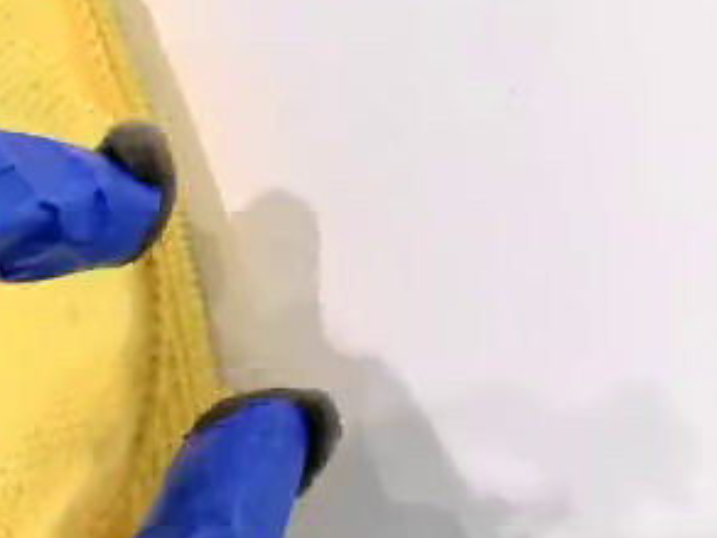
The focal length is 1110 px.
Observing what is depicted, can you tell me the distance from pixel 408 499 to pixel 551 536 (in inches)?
0.89

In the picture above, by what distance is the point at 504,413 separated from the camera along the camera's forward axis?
154mm

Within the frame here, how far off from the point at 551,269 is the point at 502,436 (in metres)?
0.025

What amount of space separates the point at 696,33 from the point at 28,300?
10.7cm

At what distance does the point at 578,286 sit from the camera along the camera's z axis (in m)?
0.145

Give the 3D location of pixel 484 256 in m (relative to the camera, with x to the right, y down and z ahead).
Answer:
(0.017, -0.002, 0.152)

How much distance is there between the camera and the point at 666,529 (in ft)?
0.471

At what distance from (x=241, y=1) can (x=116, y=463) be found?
0.238 ft

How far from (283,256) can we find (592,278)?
4.9cm

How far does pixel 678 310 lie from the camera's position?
0.451 feet

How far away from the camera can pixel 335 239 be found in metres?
0.164

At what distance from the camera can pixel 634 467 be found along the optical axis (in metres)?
0.145

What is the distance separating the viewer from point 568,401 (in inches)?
5.84

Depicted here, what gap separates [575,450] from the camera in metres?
0.149

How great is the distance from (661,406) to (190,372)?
68 mm

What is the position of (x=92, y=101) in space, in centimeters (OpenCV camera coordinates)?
(-4.1, -2.6, 17.1)

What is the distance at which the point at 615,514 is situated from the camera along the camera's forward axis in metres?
0.147

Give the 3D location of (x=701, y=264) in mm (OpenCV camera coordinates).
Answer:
(42, -1, 135)
